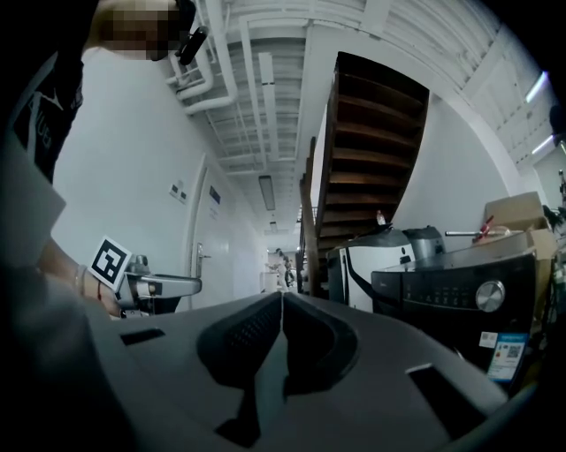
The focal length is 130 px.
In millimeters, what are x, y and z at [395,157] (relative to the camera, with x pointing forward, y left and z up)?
(1305, -1415, 870)

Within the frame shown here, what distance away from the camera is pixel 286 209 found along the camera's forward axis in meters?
3.68

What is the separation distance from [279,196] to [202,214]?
7.413 ft

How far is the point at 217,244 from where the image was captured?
159.3 cm

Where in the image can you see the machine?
(460, 291)

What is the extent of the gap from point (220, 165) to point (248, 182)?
0.69 metres

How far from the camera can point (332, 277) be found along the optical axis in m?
1.12

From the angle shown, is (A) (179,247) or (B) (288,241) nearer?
(A) (179,247)

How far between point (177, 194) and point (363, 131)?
1.90m

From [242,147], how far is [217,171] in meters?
0.55

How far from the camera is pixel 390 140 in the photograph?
3.727 feet

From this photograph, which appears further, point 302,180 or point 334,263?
point 302,180

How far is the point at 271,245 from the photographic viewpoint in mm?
3707

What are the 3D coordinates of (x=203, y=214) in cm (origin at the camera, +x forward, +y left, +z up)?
(133.1, 89.2, 11.5)

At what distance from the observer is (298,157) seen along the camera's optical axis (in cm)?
183.2

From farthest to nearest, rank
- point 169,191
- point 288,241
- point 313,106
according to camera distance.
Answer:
point 288,241, point 313,106, point 169,191

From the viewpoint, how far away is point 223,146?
5.480 feet

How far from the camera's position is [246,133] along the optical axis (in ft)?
5.08
